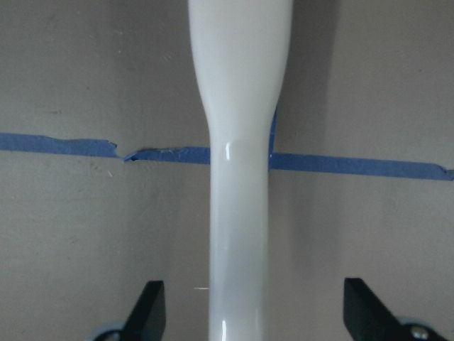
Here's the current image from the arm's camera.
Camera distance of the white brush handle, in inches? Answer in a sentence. The white brush handle sits about 5 inches away.
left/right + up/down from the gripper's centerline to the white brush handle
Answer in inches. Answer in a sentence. It needs 0 inches to the left and 4 inches up.
